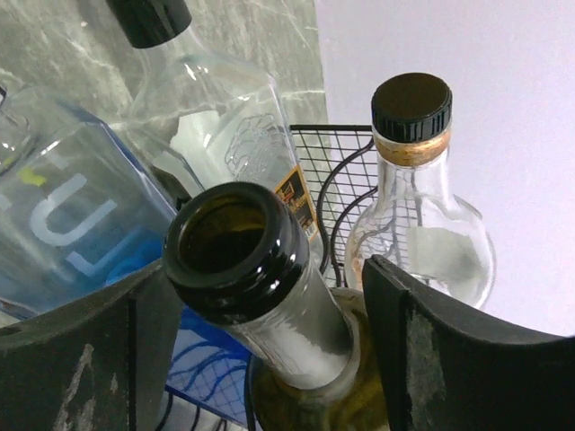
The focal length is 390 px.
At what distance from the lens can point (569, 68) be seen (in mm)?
357

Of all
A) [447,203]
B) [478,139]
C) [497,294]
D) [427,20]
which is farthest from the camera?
[497,294]

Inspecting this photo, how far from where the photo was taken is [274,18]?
0.348 m

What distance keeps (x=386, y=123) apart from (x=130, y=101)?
0.514ft

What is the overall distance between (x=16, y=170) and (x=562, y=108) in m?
0.447

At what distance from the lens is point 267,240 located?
2.91 inches

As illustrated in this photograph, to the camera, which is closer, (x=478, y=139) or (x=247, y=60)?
(x=247, y=60)

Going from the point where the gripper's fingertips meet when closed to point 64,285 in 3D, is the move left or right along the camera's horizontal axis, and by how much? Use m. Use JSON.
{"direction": "left", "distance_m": 0.064}

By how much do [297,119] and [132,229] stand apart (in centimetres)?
30.8

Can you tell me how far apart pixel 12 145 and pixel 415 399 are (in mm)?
124

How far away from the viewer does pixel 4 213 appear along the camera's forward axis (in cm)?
10.8

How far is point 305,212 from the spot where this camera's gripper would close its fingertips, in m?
0.113

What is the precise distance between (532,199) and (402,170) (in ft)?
1.193

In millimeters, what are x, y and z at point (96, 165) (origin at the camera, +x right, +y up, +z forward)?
(-58, 15, 118)

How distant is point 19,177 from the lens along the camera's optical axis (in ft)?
0.355

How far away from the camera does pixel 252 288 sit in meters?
0.072

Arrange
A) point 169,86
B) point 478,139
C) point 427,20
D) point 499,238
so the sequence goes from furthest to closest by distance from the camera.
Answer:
point 499,238
point 478,139
point 427,20
point 169,86

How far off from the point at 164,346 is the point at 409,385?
7.6 cm

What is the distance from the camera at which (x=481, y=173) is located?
44.7 cm

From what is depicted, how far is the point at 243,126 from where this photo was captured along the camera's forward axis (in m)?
0.187

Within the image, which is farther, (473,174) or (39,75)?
(473,174)

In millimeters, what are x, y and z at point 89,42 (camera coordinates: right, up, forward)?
(-102, 89, 199)

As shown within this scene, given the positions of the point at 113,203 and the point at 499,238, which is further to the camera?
the point at 499,238

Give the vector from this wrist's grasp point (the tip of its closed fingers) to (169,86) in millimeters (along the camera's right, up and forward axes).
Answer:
(-47, 75, 23)

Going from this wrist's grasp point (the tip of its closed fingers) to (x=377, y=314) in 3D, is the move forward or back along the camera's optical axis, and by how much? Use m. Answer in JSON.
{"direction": "back", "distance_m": 0.023}

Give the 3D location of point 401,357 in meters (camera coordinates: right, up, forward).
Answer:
(0.030, -0.037, 0.101)

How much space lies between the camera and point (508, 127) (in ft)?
1.338
